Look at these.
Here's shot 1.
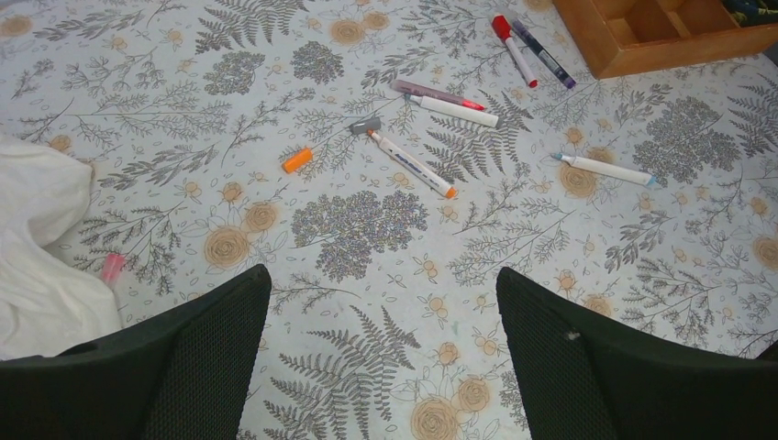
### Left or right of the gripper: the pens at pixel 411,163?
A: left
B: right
B

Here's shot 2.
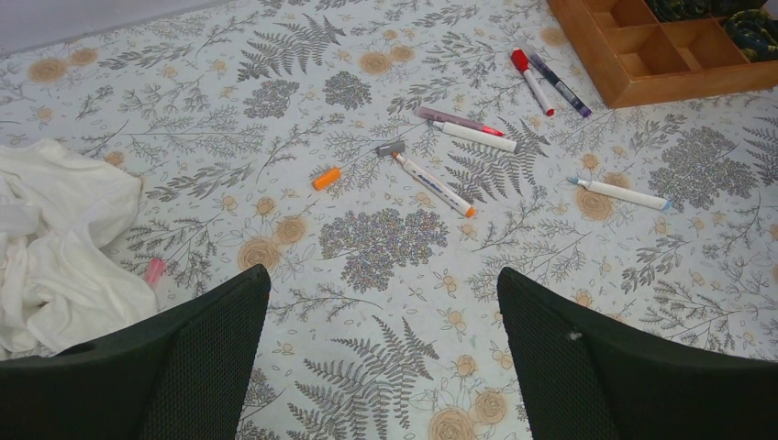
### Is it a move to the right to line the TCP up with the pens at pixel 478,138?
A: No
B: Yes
B

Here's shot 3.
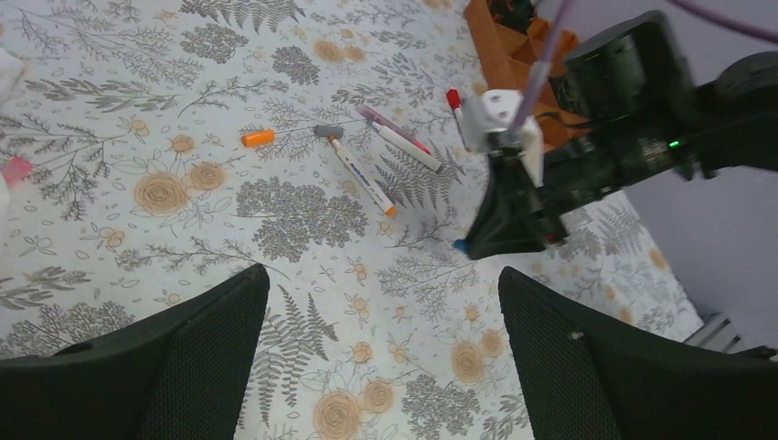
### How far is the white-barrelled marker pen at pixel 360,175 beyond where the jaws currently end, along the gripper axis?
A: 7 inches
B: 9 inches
B

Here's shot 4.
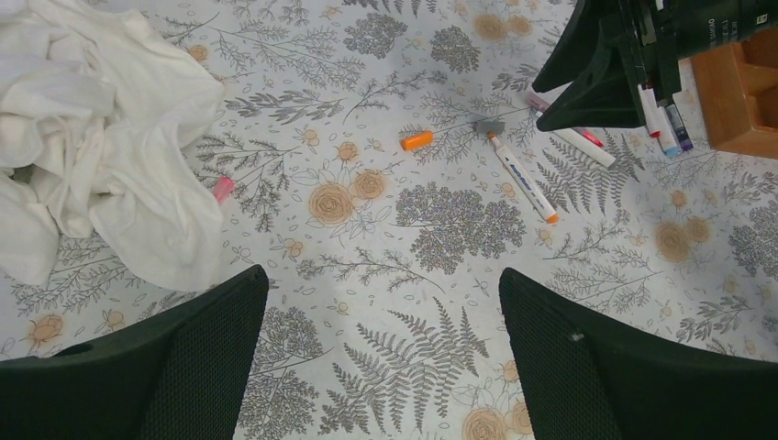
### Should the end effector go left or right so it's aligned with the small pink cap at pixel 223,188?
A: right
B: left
B

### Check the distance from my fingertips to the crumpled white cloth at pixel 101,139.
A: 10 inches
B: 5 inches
A

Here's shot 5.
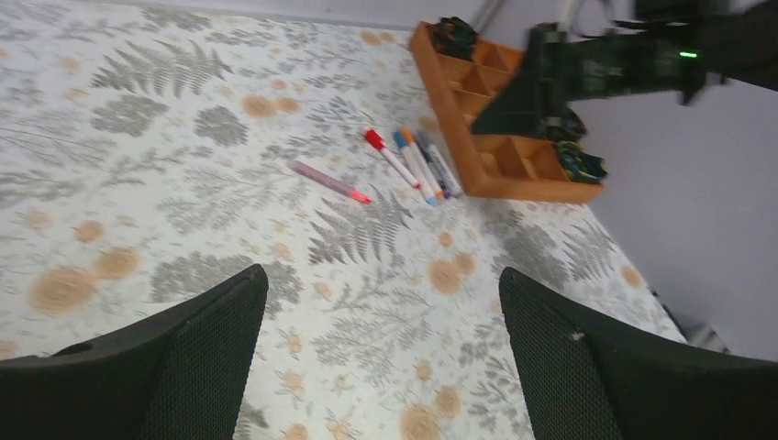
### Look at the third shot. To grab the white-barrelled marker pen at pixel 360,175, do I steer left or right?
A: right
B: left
B

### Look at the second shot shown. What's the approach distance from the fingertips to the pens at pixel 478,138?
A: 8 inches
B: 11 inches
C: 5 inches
B

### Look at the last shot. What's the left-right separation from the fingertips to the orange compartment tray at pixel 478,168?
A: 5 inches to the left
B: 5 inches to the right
B

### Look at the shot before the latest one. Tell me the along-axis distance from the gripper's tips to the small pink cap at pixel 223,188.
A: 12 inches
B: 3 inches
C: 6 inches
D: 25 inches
C

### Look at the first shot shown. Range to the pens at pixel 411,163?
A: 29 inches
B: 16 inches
B

